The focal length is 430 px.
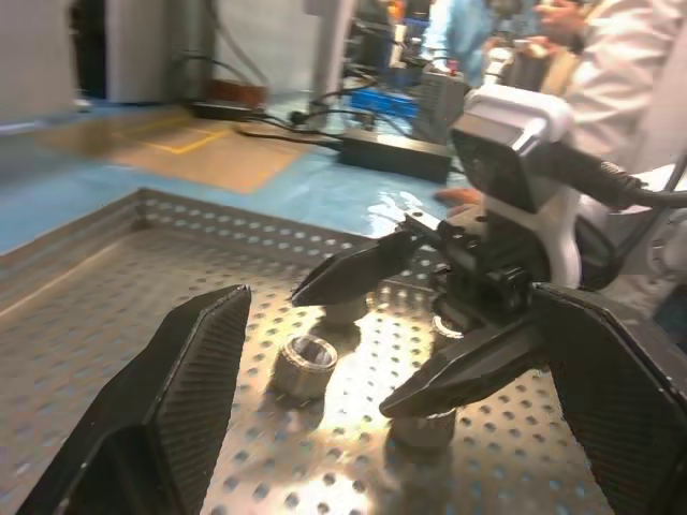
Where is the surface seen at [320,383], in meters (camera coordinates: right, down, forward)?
(-0.014, 0.072, 0.245)

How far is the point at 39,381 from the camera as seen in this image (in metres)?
0.224

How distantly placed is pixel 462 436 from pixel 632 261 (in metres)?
0.146

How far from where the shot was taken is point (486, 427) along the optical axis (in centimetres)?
24.7

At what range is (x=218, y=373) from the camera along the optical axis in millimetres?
80

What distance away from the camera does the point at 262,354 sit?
0.896 ft

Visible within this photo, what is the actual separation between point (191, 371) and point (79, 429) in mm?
17

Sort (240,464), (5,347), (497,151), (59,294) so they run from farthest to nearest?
1. (59,294)
2. (5,347)
3. (240,464)
4. (497,151)

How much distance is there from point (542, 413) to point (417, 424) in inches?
3.78

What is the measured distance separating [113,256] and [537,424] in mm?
340

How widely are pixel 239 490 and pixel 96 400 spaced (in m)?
0.152

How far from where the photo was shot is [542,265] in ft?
0.619

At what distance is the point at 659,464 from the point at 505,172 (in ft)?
0.431

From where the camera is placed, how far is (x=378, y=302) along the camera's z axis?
35.2cm

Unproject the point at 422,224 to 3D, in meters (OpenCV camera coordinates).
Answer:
(0.041, -0.019, 0.223)

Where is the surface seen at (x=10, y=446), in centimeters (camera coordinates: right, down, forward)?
(-15.3, 8.5, 18.9)

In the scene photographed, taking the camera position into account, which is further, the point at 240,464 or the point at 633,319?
the point at 240,464

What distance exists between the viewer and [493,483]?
0.690ft

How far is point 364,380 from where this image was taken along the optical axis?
0.877 feet

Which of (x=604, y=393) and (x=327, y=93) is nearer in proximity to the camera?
(x=604, y=393)

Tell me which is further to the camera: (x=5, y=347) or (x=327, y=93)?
(x=327, y=93)

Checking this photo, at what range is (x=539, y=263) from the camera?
0.189m

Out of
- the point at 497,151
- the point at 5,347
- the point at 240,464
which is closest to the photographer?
the point at 497,151
